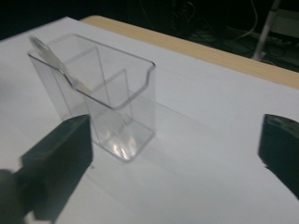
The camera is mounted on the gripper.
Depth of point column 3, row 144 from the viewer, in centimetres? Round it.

26 cm.

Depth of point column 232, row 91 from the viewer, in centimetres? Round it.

32 cm.

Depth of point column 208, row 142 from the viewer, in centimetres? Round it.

25 cm.

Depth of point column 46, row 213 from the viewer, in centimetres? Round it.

6 cm.

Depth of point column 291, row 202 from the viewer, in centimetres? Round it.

19 cm.

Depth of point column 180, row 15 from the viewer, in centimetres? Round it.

170 cm.

